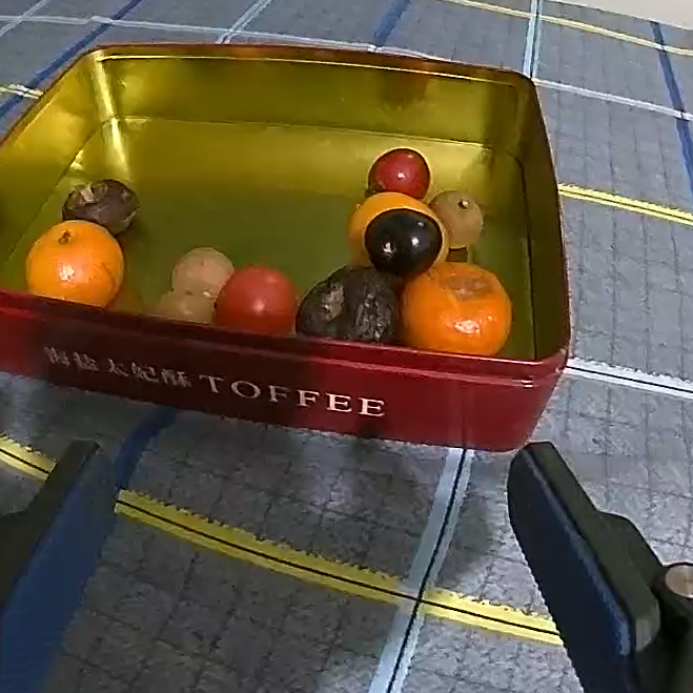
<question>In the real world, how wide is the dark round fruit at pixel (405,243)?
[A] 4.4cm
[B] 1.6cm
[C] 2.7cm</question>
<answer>C</answer>
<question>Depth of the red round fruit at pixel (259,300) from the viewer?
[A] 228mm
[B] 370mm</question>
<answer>A</answer>
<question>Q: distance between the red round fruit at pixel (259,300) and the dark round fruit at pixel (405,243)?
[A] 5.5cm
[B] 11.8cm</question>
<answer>A</answer>
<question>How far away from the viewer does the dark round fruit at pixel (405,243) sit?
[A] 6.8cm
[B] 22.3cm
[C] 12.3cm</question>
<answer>B</answer>
